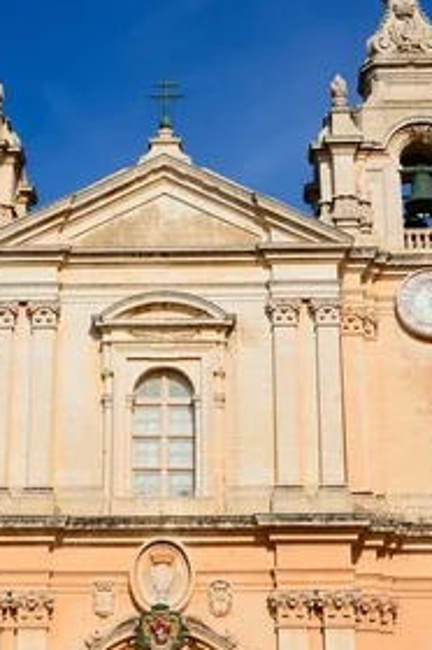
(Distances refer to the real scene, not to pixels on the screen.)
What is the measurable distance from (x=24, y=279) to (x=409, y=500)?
10.1 metres

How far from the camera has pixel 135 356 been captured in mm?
31517

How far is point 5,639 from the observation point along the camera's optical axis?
2882cm

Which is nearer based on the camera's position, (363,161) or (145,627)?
(145,627)

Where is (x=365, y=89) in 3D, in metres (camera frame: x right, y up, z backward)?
(3.92, 6.17, -36.52)

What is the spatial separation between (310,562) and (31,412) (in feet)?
22.9

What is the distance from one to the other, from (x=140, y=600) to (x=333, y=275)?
28.2 feet

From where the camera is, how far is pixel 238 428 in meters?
30.9

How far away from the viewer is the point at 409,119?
114ft

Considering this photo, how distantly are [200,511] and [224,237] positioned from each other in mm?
6735

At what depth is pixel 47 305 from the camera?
104ft

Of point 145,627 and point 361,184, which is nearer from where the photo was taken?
point 145,627

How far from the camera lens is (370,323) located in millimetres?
32451

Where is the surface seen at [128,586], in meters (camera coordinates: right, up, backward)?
(-1.85, -5.56, -29.45)

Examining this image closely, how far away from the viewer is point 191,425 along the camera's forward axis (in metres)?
31.3

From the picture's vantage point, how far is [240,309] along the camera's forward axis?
32.0 meters

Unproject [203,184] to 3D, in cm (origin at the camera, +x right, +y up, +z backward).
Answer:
(-31, 336, -3318)

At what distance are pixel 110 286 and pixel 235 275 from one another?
9.60 ft

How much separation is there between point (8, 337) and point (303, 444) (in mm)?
7090

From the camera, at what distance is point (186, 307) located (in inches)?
1254
